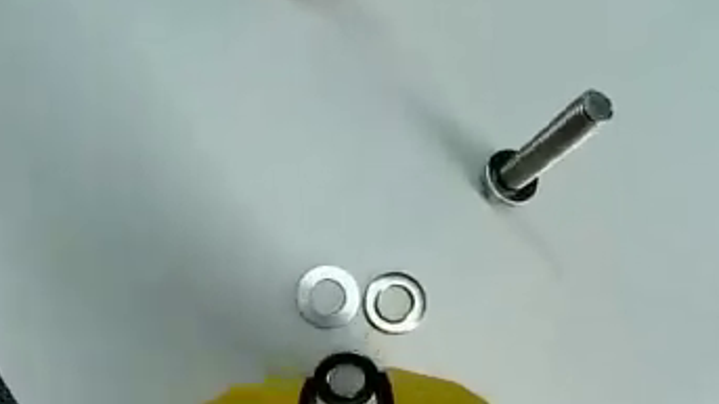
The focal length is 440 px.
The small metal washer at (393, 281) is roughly 2 cm across.
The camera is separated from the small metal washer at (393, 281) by 13 cm.
